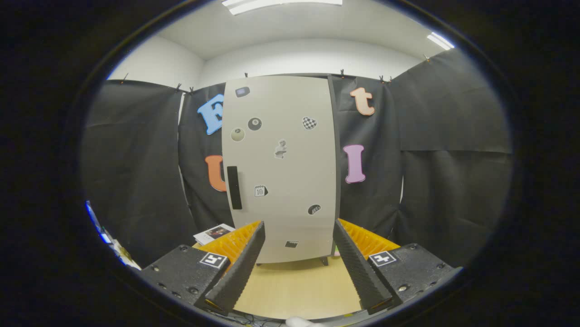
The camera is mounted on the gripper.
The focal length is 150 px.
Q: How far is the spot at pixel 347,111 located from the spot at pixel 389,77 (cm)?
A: 67 centimeters
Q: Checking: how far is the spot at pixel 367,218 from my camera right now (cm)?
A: 99 centimeters
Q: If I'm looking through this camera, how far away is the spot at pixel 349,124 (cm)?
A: 97 centimeters
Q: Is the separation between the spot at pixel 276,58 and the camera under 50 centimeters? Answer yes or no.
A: no
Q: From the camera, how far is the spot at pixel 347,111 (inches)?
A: 38 inches
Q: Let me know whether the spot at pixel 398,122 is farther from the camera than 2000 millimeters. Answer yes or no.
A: no
